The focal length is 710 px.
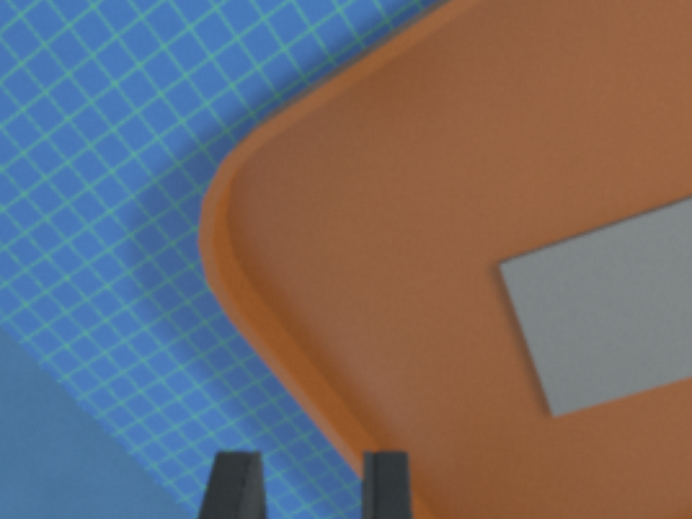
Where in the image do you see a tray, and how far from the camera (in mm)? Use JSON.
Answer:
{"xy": [577, 138], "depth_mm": 278}

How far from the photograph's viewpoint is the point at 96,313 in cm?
33.1

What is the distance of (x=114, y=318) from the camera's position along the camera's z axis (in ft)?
1.087

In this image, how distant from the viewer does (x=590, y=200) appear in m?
0.288

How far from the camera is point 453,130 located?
0.281 metres

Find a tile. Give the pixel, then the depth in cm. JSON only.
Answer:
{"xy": [623, 305], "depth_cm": 30.1}

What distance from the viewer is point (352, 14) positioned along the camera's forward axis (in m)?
0.270
